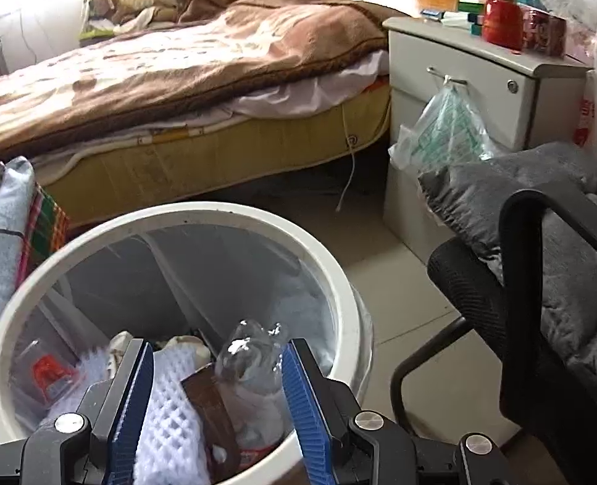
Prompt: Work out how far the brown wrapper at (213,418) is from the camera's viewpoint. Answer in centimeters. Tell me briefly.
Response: About 19.6 cm.

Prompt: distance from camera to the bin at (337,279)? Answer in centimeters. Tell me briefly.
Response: Maybe 23.1 cm.

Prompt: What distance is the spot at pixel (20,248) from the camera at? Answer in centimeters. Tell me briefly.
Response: Roughly 30.0 cm from the viewpoint.

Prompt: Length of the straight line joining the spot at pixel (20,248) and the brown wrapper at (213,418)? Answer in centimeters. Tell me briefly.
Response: approx 26.4 cm

